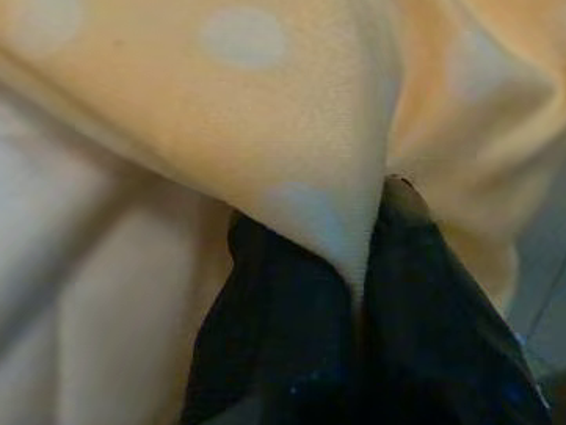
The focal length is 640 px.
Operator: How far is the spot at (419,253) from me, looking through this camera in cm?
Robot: Approx. 6.7 cm.
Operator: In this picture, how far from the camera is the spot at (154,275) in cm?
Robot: Approx. 9.5 cm.
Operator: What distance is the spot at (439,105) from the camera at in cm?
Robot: Approx. 8.9 cm.
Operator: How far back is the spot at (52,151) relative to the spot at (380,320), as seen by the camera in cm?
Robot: Approx. 2.2 cm.
